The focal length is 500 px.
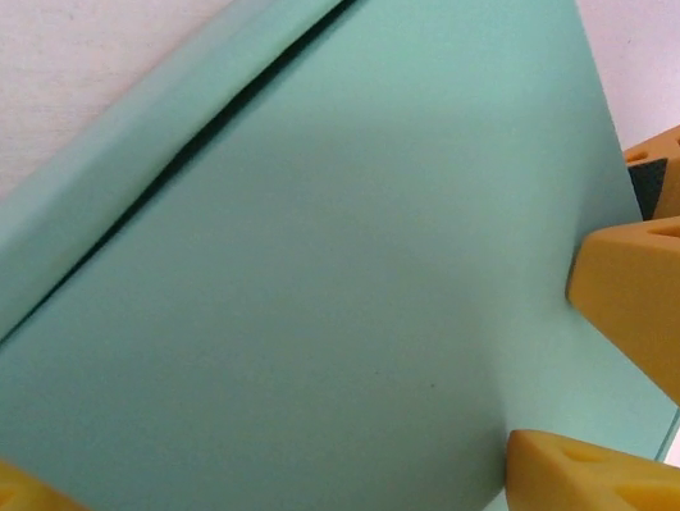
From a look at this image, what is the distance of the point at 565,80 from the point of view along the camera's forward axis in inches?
3.51

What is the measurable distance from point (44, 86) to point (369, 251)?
0.057m

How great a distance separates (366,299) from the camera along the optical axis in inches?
2.85

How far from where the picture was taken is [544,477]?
77 mm

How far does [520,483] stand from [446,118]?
6.1cm

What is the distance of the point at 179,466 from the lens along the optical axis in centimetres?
5.9

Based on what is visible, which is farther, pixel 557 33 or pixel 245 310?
pixel 557 33

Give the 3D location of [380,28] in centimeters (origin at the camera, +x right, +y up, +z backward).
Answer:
(0.5, 3.0, -6.7)

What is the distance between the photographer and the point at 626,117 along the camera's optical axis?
18.9 cm

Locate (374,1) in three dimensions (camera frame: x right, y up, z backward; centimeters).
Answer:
(0.4, 3.3, -6.7)

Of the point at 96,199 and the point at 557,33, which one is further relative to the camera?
the point at 557,33

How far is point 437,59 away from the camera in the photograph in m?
0.073

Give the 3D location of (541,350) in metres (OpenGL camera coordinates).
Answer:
(0.038, -0.018, -0.096)

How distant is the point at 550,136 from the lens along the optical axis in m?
0.090

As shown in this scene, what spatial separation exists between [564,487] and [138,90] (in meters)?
0.089

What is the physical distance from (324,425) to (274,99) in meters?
0.045

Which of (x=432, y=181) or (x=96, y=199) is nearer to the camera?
(x=96, y=199)

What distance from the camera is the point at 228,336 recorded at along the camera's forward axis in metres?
0.061

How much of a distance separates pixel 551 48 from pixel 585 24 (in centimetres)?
9.9

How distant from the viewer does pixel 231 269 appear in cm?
6.0
